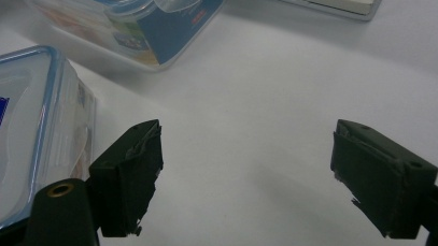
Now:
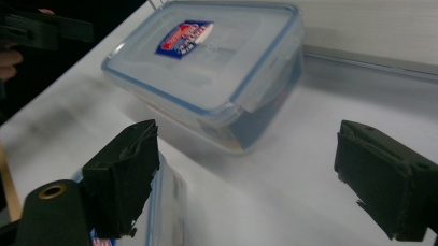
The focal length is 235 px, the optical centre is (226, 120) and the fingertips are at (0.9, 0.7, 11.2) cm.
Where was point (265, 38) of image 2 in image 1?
out of view
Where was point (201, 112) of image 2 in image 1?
[109, 2]
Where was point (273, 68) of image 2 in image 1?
out of view
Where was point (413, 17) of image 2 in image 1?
out of view
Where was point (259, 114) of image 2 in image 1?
[176, 22]
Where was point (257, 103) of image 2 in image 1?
[172, 4]
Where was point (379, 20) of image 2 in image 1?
out of view
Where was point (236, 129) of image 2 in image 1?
[149, 33]
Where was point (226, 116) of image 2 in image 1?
[136, 9]
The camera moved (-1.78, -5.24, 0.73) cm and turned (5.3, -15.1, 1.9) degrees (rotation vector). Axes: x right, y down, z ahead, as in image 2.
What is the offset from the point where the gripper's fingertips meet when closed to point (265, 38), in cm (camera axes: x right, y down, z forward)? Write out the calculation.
Same point in image 1: out of view, so can't triangulate
Depth by eye ~ 17.7 cm
Right of the camera = (x - centre x) * depth / focal length = (265 - 226) * 17.7 / 235 = 2.9 cm
Down from the camera = (y - centre y) * depth / focal length = (38 - 120) * 17.7 / 235 = -6.2 cm
From the fingertips = (right, down, depth) - fingertips = (2.9, -6.2, 17.7) - (0.9, 0.7, 11.2) = (2.0, -6.9, 6.5) cm
Between the fingers? no
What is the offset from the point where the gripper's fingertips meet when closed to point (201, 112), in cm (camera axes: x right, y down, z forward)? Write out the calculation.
Same point in image 1: (109, 2)
Lens distortion: small
Corrected for the turn = (109, 2) rotated by (-5.3, 15.1, -1.9) degrees = (179, 39)
Shift in y = 39 - 112 = -73 px
Pixels from centre = 39 - 120 = -81 px
Depth = (focal length * move down - pixels from centre * move ahead) / shift = (235 * (-5.24) - (-81) * 0.73) / (-73) = (-1231.4 - (-59.13)) / (-73) = -1172.27 / (-73) = 16.1 cm
Right of the camera = (x - centre x) * depth / focal length = (201 - 226) * 16.1 / 235 = -1.7 cm
Down from the camera = (y - centre y) * depth / focal length = (112 - 120) * 16.1 / 235 = -0.5 cm
From the fingertips = (right, down, depth) - fingertips = (-1.7, -0.5, 16.1) - (0.9, 0.7, 11.2) = (-2.6, -1.2, 4.9) cm
Between the fingers? no
